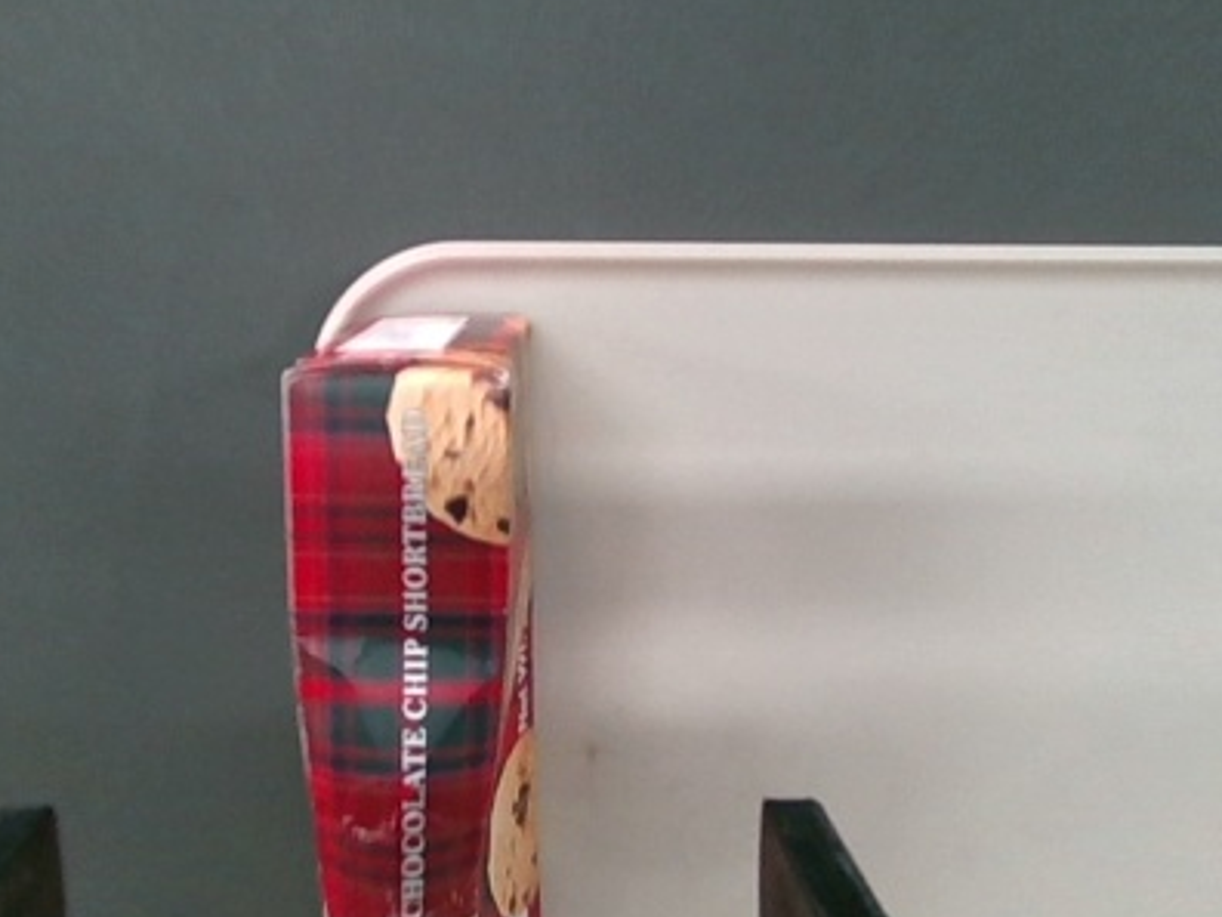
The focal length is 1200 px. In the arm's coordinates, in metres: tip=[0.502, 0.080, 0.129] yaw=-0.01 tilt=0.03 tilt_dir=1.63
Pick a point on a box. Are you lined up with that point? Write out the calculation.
Box: pixel (405, 628)
Where the gripper would land: (410, 752)
Offset right in the image: about 0.000 m
Offset up in the image: about 0.019 m
Image right, in the arm's axes = (cos(yaw), sin(yaw)) = (cos(-0.01), sin(-0.01)) = (1.000, -0.010)
Image up, in the arm's axes = (-sin(yaw), cos(yaw)) = (0.010, 1.000)
Move = offset right * image right + offset up * image up = 0.000 * (1.000, -0.010) + 0.019 * (0.010, 1.000) = (0.000, 0.019) m
Goal = tip + move = (0.502, 0.080) + (0.000, 0.019) = (0.502, 0.099) m
Length of the move = sqrt(0.000^2 + 0.019^2) = 0.019 m
Lined up (within 0.02 m)? 0.019 < 0.02, so yes
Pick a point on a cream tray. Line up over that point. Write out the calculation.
Cream tray: pixel (1038, 597)
Where the gripper would land: (410, 752)
Offset right in the image: about 0.140 m
Offset up in the image: about -0.006 m (as if seen from straight overhead; perspective puts the point's pixel above the landing spot)
Image right, in the arm's axes = (cos(yaw), sin(yaw)) = (cos(-0.01), sin(-0.01)) = (1.000, -0.010)
Image up, in the arm's axes = (-sin(yaw), cos(yaw)) = (0.010, 1.000)
Move = offset right * image right + offset up * image up = 0.140 * (1.000, -0.010) + (-0.006) * (0.010, 1.000) = (0.140, -0.007) m
Goal = tip + move = (0.502, 0.080) + (0.140, -0.007) = (0.642, 0.073) m
Length of the move = sqrt(0.140^2 + (-0.007)^2) = 0.140 m
Lined up already (within 0.02 m)? 0.140 >= 0.02, so no
